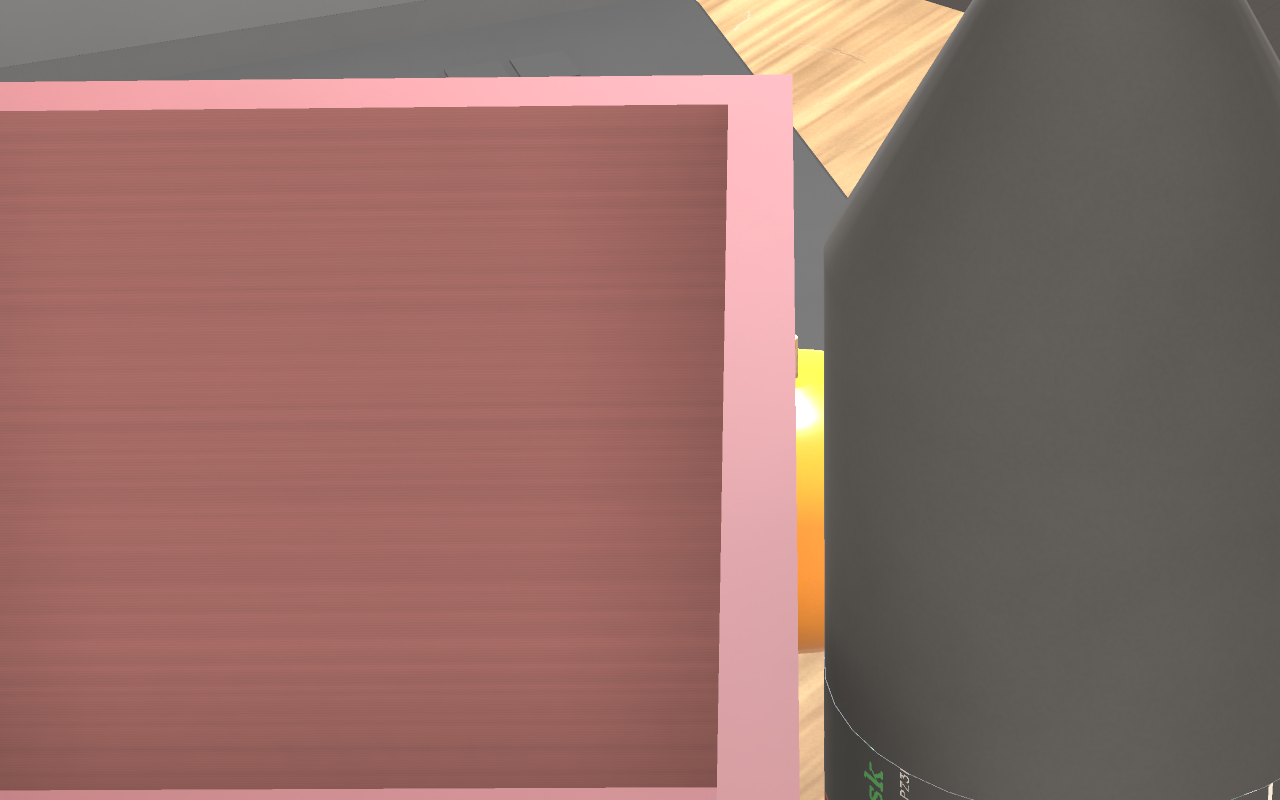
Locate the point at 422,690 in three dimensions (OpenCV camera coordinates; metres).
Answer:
(-0.047, 0.063, 0.967)

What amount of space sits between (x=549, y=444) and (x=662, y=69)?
1.107 ft

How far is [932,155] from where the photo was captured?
2.245 feet

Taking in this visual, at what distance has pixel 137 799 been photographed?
979 millimetres

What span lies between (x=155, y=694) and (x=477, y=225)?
137 millimetres

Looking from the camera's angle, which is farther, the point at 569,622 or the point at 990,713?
the point at 569,622

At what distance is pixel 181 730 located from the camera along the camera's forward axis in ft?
3.194

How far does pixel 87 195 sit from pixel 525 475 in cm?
10.9

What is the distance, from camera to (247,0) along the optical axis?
1.263 metres

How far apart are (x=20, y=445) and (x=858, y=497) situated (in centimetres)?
28.1

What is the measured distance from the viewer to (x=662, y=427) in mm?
931

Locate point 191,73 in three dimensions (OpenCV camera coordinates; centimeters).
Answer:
(-12.6, -9.2, 125.9)

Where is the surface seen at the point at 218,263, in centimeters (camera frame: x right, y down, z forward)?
(-8.6, -2.8, 91.3)

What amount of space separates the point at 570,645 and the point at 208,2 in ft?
1.177

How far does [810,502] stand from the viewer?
986 mm

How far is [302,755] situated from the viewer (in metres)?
0.976

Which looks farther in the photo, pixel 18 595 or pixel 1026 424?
pixel 18 595

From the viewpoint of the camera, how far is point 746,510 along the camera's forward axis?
0.763 m

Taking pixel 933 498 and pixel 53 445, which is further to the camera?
pixel 53 445

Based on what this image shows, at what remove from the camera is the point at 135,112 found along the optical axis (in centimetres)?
89.6

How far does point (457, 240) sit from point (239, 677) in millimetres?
119
